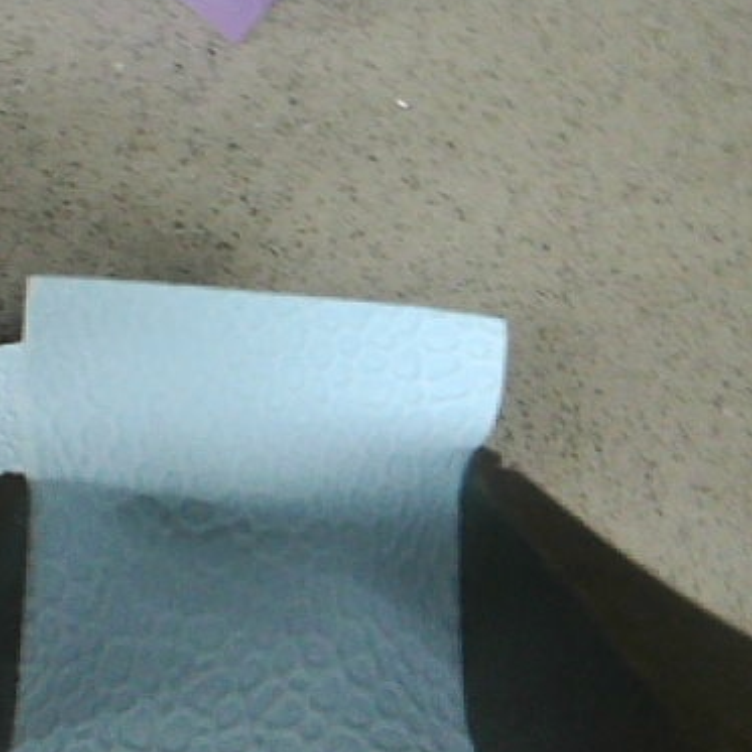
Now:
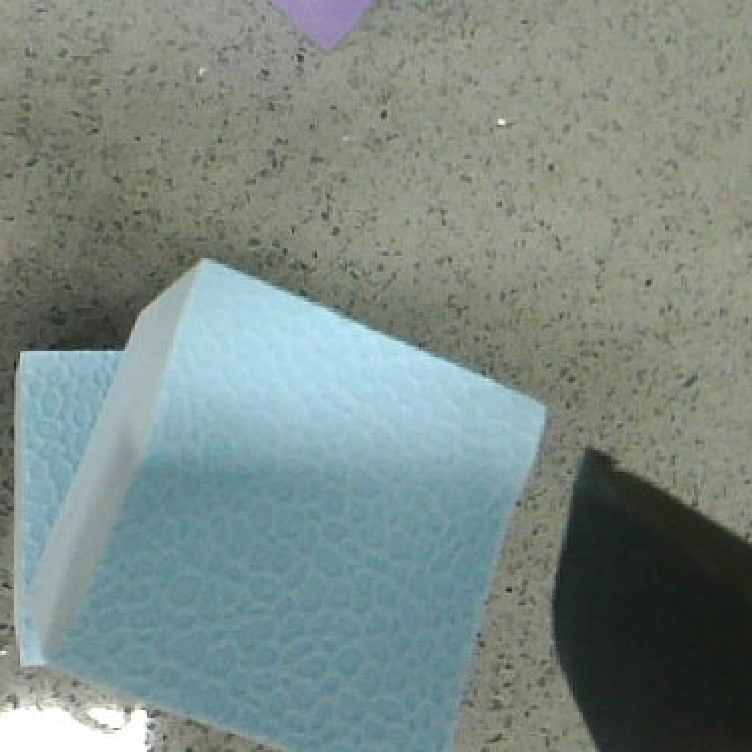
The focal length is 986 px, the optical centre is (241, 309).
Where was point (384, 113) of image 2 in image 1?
[292, 100]
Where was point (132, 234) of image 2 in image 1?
[63, 223]
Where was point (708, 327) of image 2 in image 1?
[602, 286]
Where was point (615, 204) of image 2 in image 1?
[512, 176]
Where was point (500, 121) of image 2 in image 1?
[402, 103]
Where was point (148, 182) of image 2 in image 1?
[75, 173]
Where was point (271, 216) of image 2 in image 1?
[193, 200]
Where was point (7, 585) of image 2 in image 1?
out of view
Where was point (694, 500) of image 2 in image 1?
[597, 441]
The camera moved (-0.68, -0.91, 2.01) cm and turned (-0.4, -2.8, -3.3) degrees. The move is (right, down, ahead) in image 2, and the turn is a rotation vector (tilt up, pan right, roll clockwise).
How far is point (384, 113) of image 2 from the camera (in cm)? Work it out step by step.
In image 1: (292, 100)
Lens distortion: small
Corrected for the turn = (292, 100) rotated by (0.4, 2.8, 3.3) degrees = (353, 97)
Shift in x = 353 - 384 = -31 px
Pixels from centre = 353 - 241 = 112 px
Depth = (focal length * move right - pixels from centre * move ahead) / shift = (986 * (-0.68) - 112 * 2.01) / (-31) = (-670.48 - 225.12) / (-31) = -895.6 / (-31) = 28.9 cm
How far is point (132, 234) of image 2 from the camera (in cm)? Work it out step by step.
In image 1: (63, 223)
Lens distortion: small
Corrected for the turn = (63, 223) rotated by (0.4, 2.8, 3.3) degrees = (118, 208)
Shift in y = 208 - 234 = -26 px
Pixels from centre = 208 - 309 = -101 px
Depth = (focal length * move down - pixels from centre * move ahead) / shift = (986 * (-0.91) - (-101) * 2.01) / (-26) = (-897.26 - (-203.01)) / (-26) = -694.25 / (-26) = 26.7 cm
